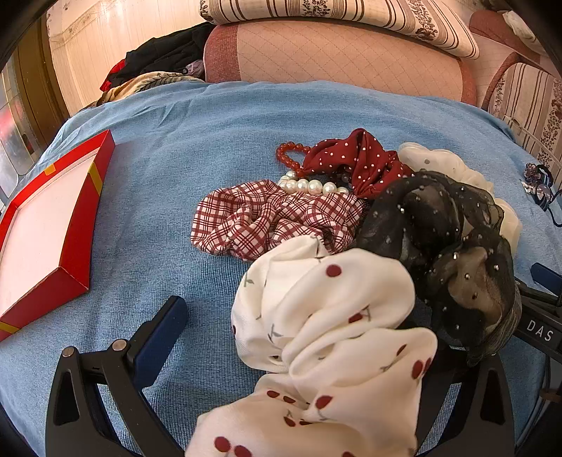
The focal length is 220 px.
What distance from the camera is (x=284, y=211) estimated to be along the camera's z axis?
0.104 meters

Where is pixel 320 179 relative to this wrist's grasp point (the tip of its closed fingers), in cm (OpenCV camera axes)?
(2.7, -7.2, 0.9)

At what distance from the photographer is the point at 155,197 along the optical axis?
154mm

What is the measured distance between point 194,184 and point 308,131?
0.410 ft

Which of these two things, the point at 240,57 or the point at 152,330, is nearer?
the point at 152,330

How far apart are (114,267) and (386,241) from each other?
6.31 inches

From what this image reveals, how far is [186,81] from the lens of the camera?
38.5cm

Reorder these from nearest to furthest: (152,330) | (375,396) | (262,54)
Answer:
(375,396)
(152,330)
(262,54)

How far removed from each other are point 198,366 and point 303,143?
0.190m

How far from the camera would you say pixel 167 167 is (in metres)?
0.177

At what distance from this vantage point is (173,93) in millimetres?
360

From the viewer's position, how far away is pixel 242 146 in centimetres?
18.8

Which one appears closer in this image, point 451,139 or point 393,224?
point 393,224

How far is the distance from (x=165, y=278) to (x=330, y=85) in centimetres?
43.7

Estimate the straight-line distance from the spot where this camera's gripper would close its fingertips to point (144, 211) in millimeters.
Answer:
120

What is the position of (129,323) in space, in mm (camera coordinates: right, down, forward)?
(-84, 49, 92)

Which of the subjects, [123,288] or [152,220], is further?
[152,220]

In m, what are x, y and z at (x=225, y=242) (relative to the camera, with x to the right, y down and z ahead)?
(-0.025, 0.003, 0.098)

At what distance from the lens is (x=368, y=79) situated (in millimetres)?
387

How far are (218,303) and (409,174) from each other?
12.5cm

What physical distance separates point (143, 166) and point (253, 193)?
154mm

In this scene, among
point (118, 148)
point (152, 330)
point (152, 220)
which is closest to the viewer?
point (152, 330)

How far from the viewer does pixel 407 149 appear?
0.130 metres

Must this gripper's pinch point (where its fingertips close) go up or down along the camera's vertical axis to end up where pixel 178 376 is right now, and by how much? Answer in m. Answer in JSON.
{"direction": "down", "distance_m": 0.031}

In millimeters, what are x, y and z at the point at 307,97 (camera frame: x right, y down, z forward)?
(39, -193, 258)

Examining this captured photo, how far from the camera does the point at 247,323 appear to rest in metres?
0.071

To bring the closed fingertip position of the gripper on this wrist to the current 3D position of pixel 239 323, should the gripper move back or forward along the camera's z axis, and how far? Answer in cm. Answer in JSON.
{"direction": "back", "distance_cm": 5.7}
